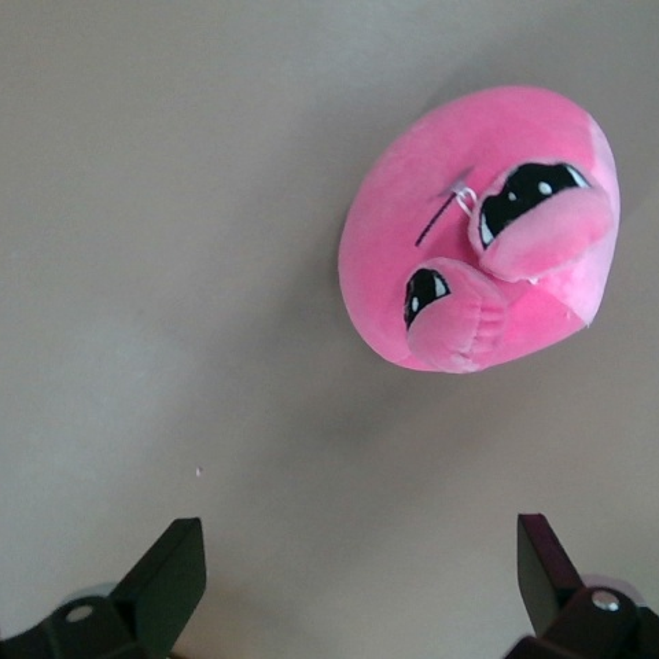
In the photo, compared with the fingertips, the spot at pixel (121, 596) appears lower.
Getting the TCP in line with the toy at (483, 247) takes 1.9 inches right and 3.5 inches up.
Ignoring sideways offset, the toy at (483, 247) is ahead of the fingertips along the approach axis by 3.1 inches.
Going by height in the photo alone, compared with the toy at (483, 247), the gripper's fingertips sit lower.
